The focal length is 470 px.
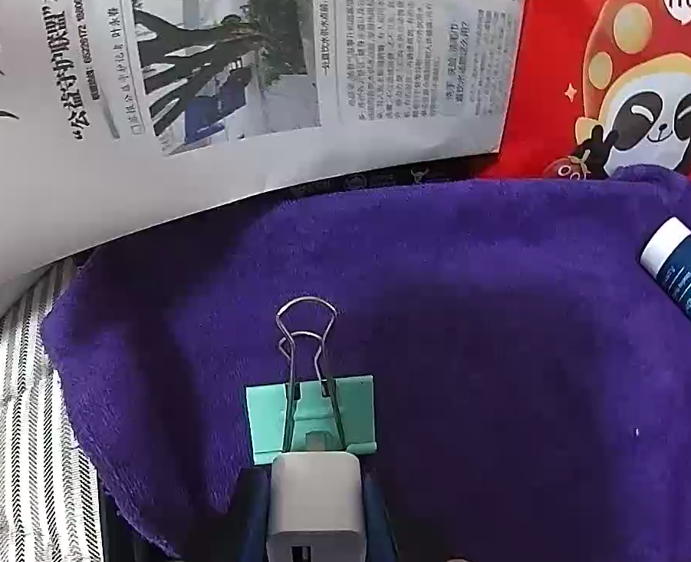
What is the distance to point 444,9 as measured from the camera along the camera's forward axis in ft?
0.527

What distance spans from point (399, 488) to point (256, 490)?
0.060 meters

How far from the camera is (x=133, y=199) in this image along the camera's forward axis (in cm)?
13.0

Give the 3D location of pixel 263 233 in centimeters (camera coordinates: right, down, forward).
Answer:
(-3.2, -1.9, 18.1)

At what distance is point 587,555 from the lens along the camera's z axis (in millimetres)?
128

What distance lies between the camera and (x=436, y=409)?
164mm

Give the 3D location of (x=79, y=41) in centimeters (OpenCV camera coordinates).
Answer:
(-7.8, -7.8, 11.5)

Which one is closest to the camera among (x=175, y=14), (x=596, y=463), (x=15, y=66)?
(x=15, y=66)

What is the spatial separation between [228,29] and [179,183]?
0.055m

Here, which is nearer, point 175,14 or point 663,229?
point 175,14

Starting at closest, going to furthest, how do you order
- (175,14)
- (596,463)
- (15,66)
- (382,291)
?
(15,66) < (175,14) < (596,463) < (382,291)

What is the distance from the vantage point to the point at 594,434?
16.0cm

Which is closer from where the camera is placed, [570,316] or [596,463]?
[596,463]

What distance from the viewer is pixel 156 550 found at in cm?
10.2

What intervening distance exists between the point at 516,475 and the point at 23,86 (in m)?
0.202

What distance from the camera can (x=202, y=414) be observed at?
0.152 meters

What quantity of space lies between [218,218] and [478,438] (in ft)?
0.414

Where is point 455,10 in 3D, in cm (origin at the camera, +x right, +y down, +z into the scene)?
(4.4, -10.9, 16.2)

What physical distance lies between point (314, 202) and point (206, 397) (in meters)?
0.086

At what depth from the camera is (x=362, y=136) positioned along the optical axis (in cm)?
17.9

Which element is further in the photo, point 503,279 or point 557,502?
point 503,279

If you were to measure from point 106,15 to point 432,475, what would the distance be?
0.605 ft

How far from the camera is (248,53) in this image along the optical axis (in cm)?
14.5
